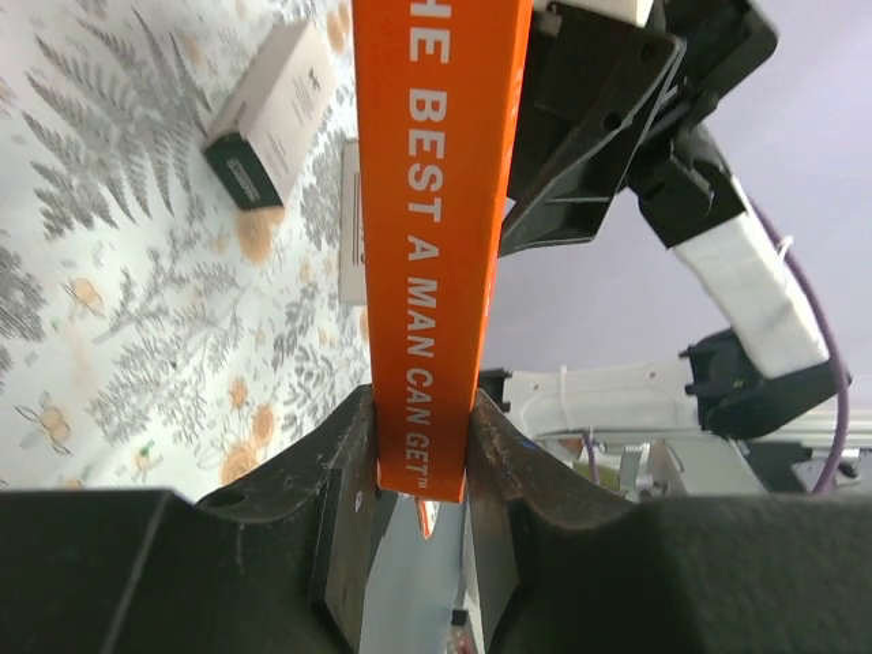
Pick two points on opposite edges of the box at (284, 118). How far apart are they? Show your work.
Physical size ≈ 6.8 cm
Opposite edges: (232, 95), (315, 132)
Size in pixels = sqrt((315 - 232)^2 + (132 - 95)^2) = 91 px
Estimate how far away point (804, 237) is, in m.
0.710
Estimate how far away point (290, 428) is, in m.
0.429
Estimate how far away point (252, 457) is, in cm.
37.7
